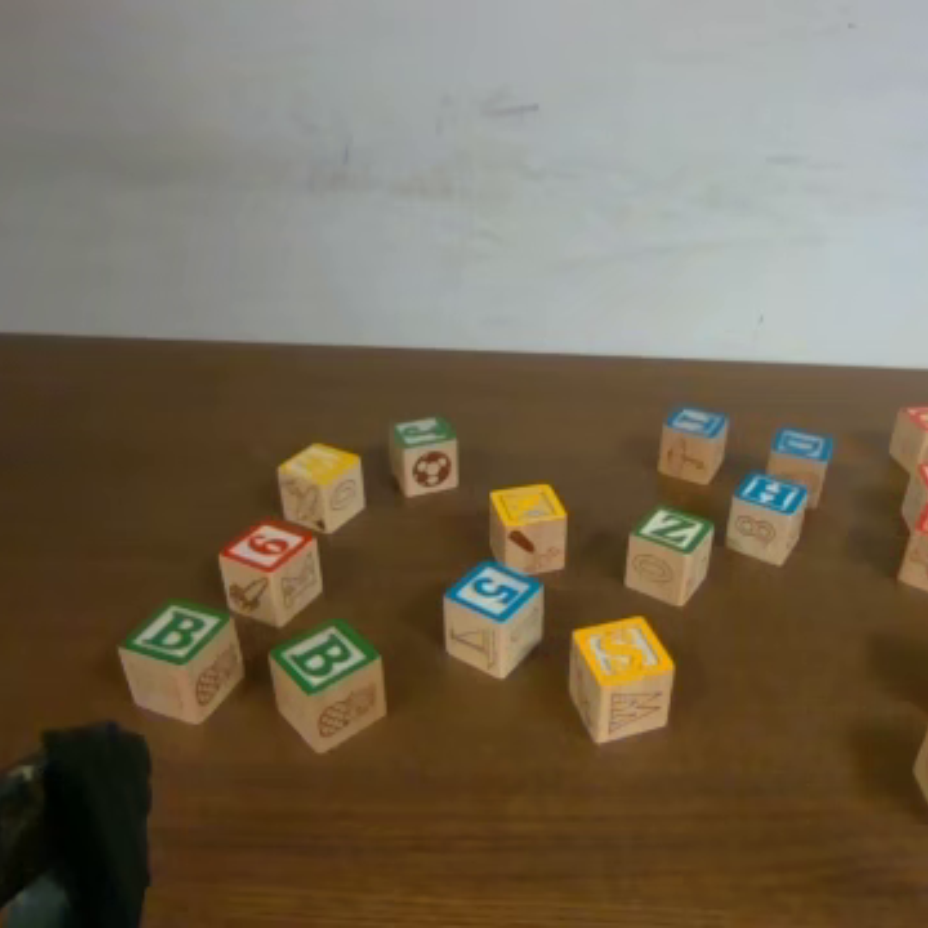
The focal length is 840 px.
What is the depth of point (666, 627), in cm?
36.7
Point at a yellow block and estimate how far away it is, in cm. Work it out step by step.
Pixel: (619, 645)
Edge pixels: (585, 660), (657, 642)
Apparent size = sqrt((657 - 585)^2 + (660 - 642)^2) = 74 px
Actual size: about 2.8 cm
Distance from the camera = focal length * actual size / apparent size = 840 * 2.8 / 74 = 31.8 cm
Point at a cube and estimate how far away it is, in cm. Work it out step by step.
Pixel: (328, 666)
Edge pixels: (279, 710), (381, 659)
Apparent size = sqrt((381 - 279)^2 + (710 - 659)^2) = 114 px
Actual size: about 4.2 cm
Distance from the camera = focal length * actual size / apparent size = 840 * 4.2 / 114 = 30.9 cm
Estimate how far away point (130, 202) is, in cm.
57.6
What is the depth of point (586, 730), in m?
0.32
